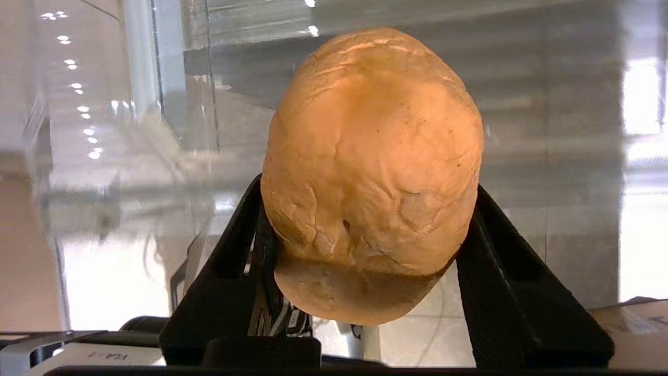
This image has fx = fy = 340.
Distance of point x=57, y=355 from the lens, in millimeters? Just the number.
487
